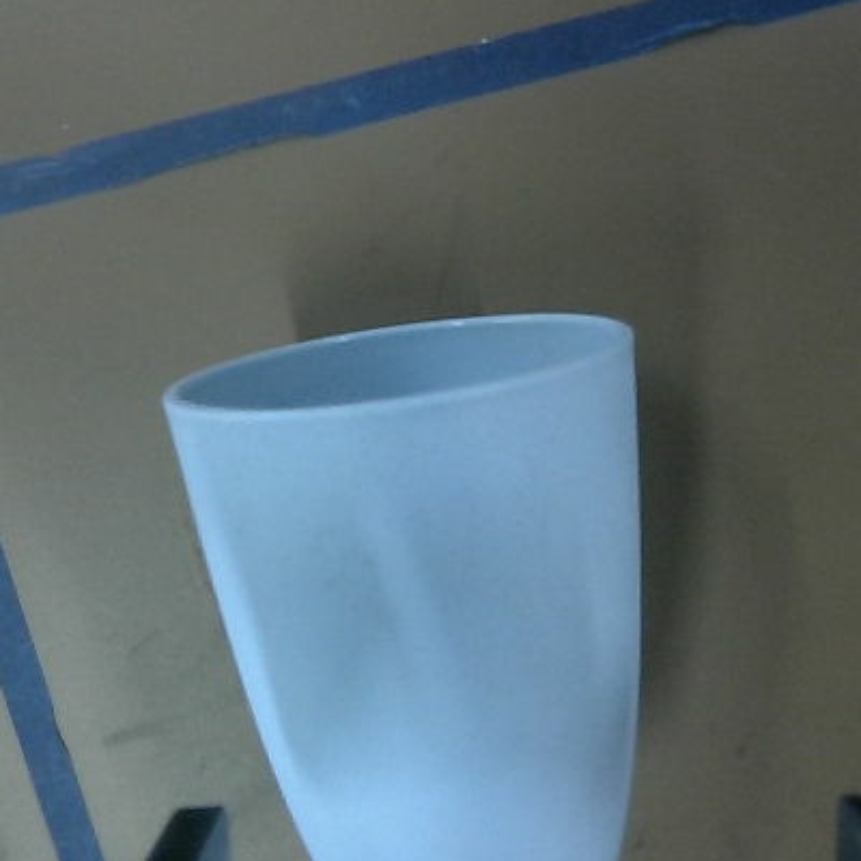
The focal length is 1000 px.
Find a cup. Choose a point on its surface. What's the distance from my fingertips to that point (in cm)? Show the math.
Where the fingertips would meet: at (526, 824), depth ≈ 16.0 cm
Cup: at (416, 491), depth ≈ 13.8 cm
Ahead = object depth - fingertip depth = 13.8 - 16.0 = -2.2 cm
Right of the fingertips ≈ -1.7 cm
Down from the fingertips ≈ -5.4 cm
Total distance = √(ahead² + right² + down²) = √((-2.2)² + (-1.7)² + (-5.4)²) = 6.1 cm
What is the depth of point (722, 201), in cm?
20.4
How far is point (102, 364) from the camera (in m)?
0.209
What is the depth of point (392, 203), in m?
0.204
